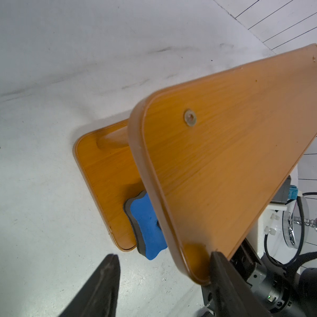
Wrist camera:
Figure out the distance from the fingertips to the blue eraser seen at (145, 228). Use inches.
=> 4.2
